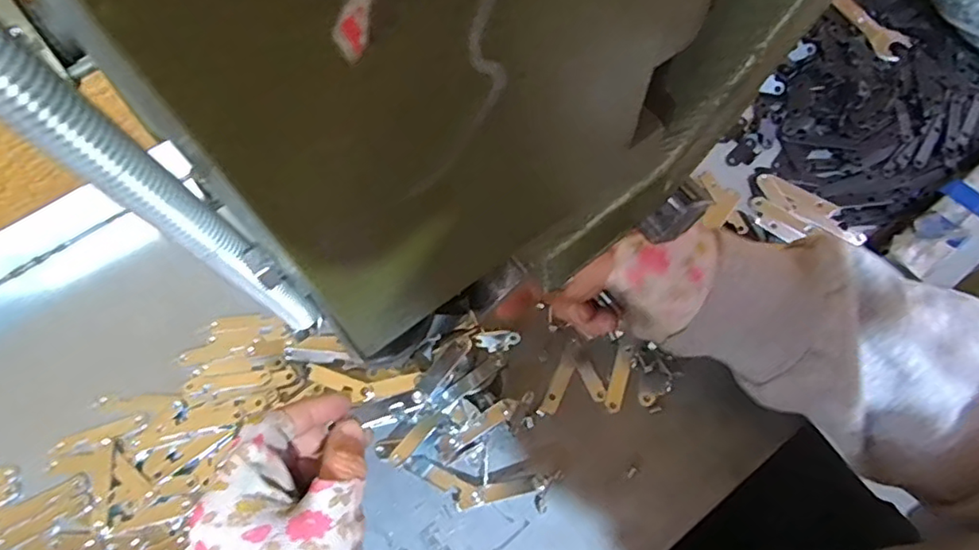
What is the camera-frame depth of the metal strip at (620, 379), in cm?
36.1
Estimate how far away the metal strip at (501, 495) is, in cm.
33.3
